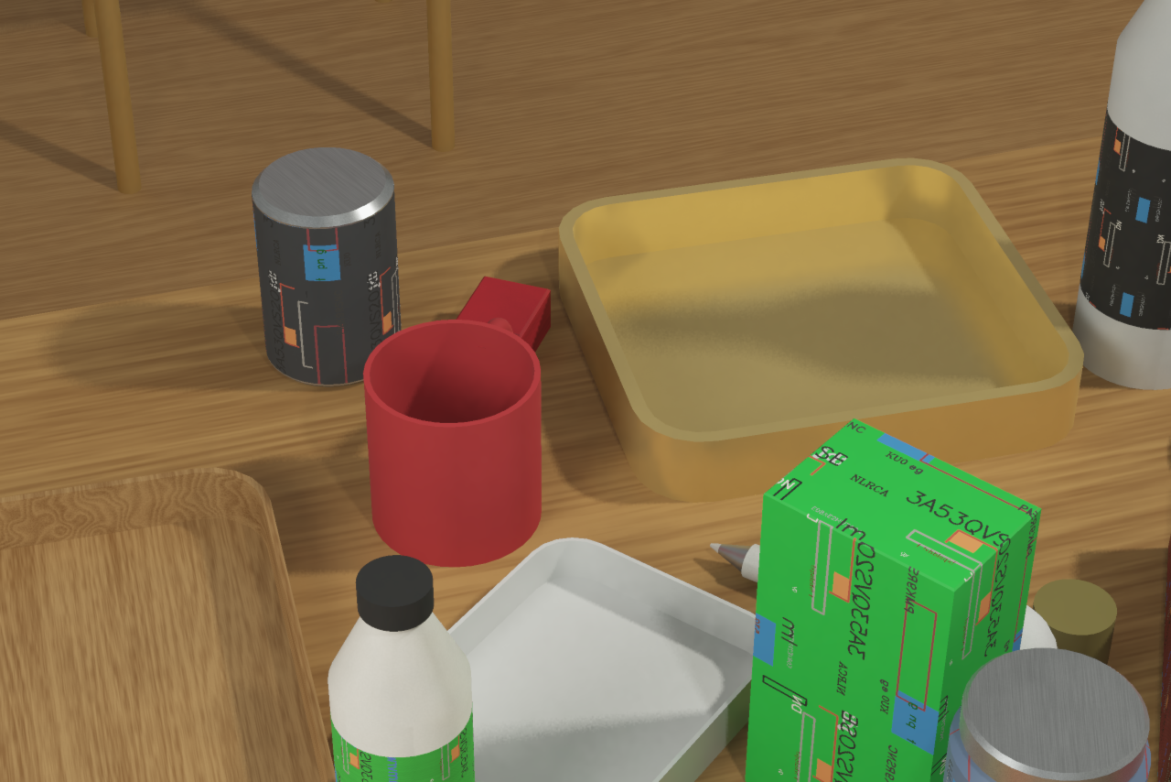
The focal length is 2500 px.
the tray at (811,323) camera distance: 138.4 cm
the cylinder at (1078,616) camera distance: 115.8 cm
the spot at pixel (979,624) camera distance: 100.3 cm
